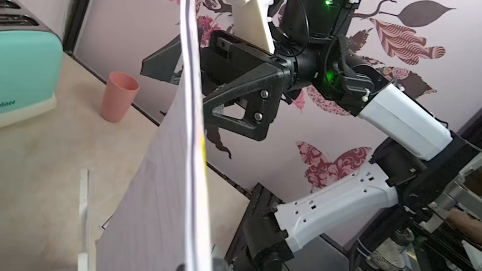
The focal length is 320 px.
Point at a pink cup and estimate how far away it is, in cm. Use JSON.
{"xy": [121, 90], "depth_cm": 76.4}
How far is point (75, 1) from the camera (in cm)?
99.4
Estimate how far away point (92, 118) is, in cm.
79.4
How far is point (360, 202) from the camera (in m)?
0.516
